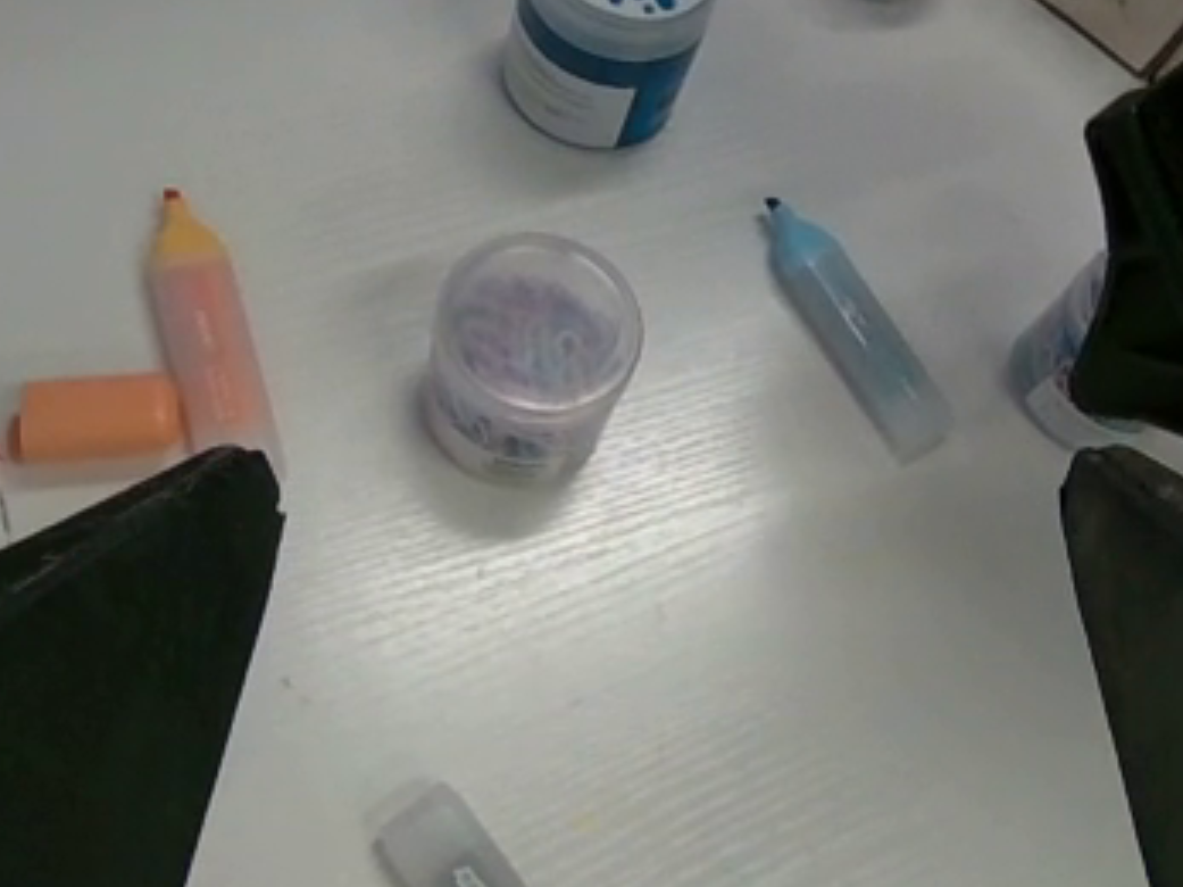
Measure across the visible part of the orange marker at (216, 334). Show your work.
Actual span ~ 2.4 cm
Edges: (165, 348), (248, 326)
Apparent span = sqrt((248 - 165)**2 + (348 - 326)**2) = 86 px
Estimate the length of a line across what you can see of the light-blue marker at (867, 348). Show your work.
Actual span ~ 10.4 cm
Edges: (767, 200), (933, 446)
Apparent span = sqrt((933 - 767)**2 + (446 - 200)**2) = 297 px
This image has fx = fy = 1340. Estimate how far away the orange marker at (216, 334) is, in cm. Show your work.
Depth = focal length * actual span / apparent span = 1340 * 2.4 / 86 = 37.4 cm
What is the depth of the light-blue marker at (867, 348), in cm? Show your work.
Depth = focal length * actual span / apparent span = 1340 * 10.4 / 297 = 46.9 cm
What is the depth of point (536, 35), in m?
0.438
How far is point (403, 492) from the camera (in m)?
0.394
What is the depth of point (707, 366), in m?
0.444
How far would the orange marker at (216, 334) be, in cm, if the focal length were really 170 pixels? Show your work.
Depth = focal length * actual span / apparent span = 170 * 2.4 / 86 = 4.7 cm
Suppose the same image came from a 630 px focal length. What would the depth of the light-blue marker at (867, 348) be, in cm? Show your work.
Depth = focal length * actual span / apparent span = 630 * 10.4 / 297 = 22.1 cm
